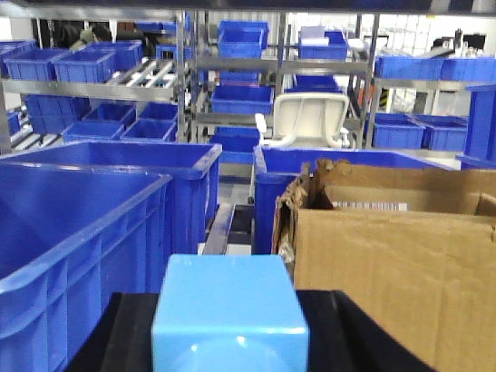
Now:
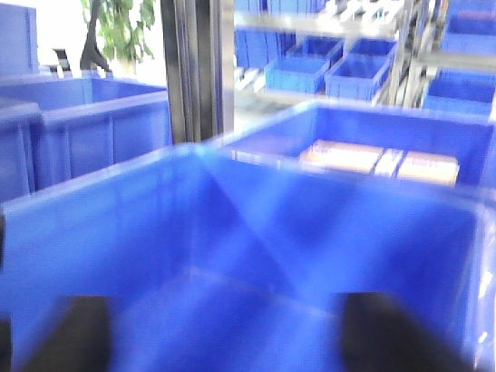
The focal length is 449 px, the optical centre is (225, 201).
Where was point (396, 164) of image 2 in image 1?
hidden
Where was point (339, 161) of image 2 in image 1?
hidden
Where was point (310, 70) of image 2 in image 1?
[107, 133]
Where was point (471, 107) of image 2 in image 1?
[243, 155]
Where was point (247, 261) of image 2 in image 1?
[21, 247]
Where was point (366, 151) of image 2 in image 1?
hidden
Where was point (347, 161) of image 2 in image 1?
hidden
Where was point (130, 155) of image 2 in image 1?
out of view
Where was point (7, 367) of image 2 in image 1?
out of view
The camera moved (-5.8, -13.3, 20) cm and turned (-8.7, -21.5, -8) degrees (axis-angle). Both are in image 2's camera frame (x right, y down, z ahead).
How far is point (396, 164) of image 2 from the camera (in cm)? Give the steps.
Match in image 1: hidden, so can't triangulate
Depth by eye ~ 75.2 cm
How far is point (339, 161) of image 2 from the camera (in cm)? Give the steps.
Match in image 1: hidden, so can't triangulate
Depth by eye ~ 77.3 cm
